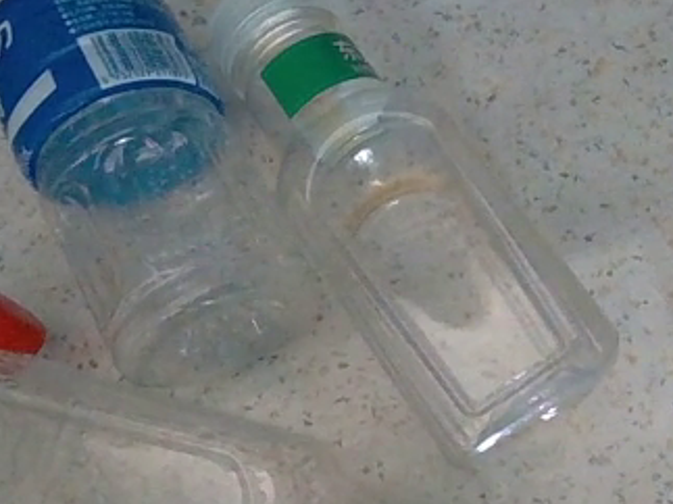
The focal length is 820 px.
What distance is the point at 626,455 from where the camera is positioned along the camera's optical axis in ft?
0.812

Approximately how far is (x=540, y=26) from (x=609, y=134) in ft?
0.157

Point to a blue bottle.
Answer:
(105,117)

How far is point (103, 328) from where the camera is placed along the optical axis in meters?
0.244

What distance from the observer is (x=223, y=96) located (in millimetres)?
281

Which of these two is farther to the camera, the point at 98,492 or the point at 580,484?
the point at 580,484

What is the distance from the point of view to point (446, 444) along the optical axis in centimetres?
21.0

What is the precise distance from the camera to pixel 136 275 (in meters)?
0.233

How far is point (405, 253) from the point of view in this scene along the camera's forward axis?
0.225 meters

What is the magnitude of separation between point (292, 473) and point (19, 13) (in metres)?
0.157

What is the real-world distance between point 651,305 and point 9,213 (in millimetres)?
231

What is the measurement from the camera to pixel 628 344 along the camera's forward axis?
25.7cm

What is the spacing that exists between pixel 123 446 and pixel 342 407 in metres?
0.077

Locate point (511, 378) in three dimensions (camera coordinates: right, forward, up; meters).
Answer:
(0.046, 0.209, -0.033)

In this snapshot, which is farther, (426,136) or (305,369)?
(305,369)

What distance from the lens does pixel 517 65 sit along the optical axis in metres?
0.294

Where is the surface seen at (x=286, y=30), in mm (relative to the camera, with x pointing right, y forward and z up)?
(-14, 262, 67)

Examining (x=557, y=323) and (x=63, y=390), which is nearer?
(x=557, y=323)
